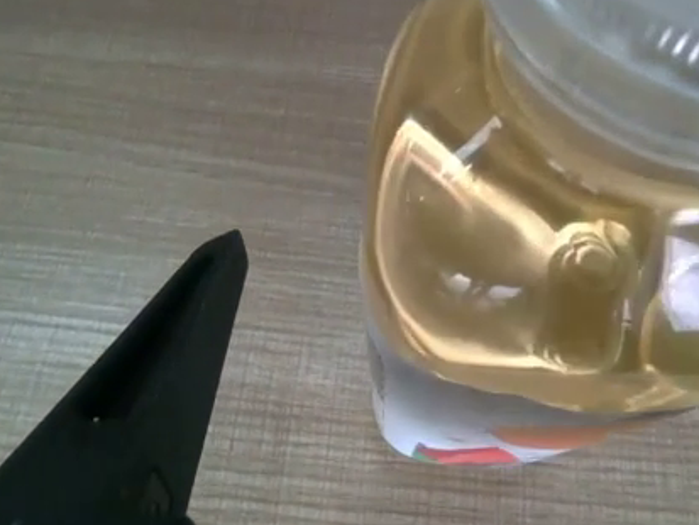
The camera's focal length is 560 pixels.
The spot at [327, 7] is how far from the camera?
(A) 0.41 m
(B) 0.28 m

(B)

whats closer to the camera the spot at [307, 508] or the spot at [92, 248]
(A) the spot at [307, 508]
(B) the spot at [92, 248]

(A)

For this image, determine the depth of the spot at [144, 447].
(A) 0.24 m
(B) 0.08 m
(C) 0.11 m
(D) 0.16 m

(B)

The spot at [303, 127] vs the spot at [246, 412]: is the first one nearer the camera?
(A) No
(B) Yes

(A)

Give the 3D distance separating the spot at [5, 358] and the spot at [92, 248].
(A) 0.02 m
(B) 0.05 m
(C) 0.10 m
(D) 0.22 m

(B)

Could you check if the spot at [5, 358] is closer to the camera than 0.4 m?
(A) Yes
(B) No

(A)

